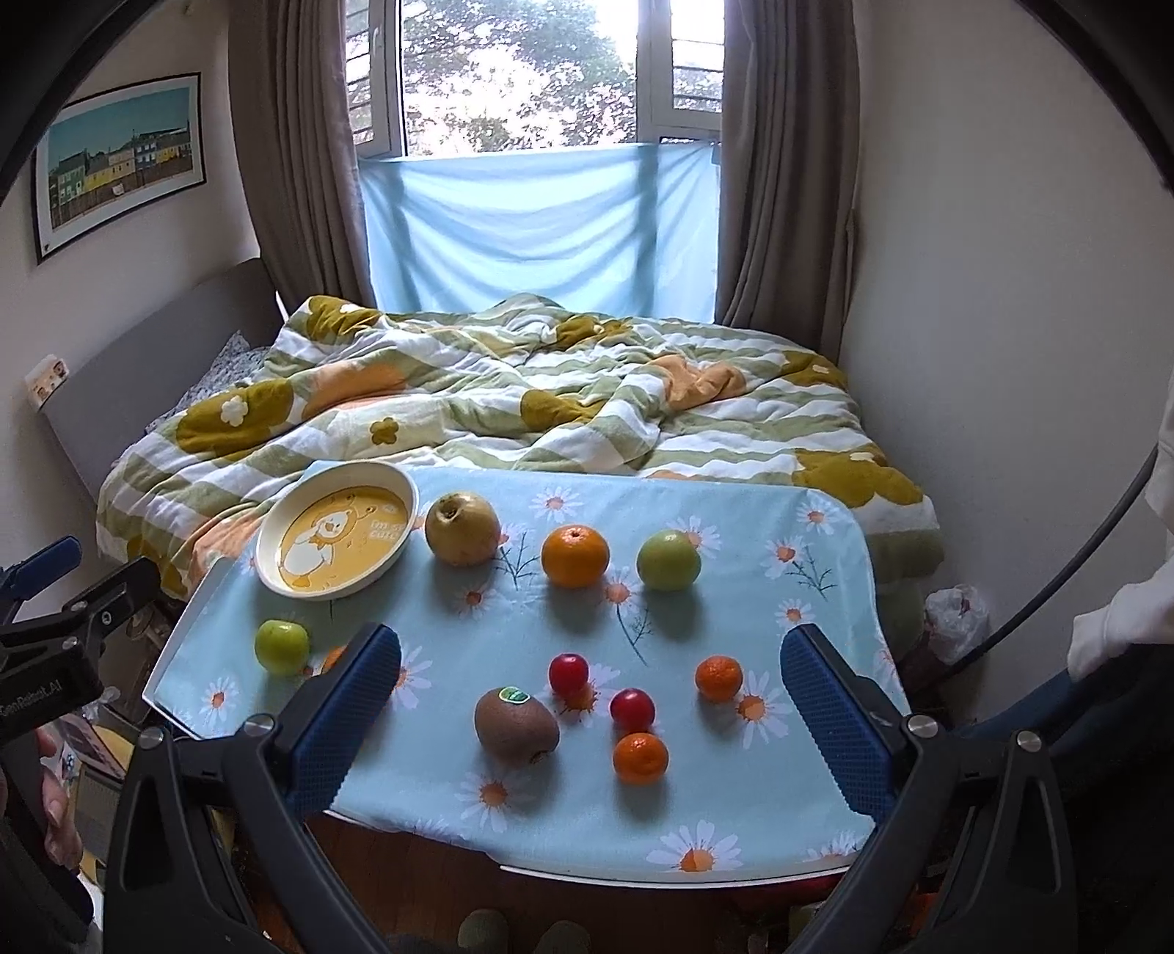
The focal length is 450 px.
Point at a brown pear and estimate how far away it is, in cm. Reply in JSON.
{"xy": [463, 529], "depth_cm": 38.8}
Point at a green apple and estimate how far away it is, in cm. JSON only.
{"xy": [668, 562], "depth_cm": 36.8}
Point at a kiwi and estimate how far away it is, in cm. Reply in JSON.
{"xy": [516, 725], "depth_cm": 26.7}
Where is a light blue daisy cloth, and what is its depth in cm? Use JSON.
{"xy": [734, 793], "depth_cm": 25.7}
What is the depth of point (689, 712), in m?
0.310
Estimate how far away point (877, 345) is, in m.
1.027
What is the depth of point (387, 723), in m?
0.299
